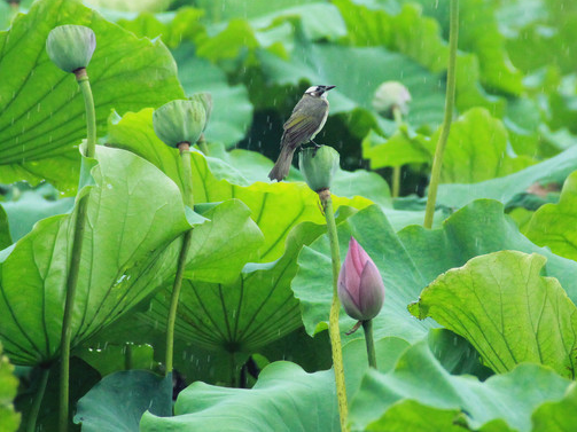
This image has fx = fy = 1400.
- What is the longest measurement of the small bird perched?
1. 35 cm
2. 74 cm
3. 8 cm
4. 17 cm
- 4.
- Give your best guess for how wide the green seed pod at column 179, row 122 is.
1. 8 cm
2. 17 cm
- 1.
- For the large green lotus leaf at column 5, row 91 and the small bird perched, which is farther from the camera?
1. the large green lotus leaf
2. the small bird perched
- 1.
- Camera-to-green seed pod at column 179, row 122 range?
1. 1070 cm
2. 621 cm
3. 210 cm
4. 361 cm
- 3.
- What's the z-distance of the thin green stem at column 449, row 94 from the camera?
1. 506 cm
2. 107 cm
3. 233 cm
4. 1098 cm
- 3.
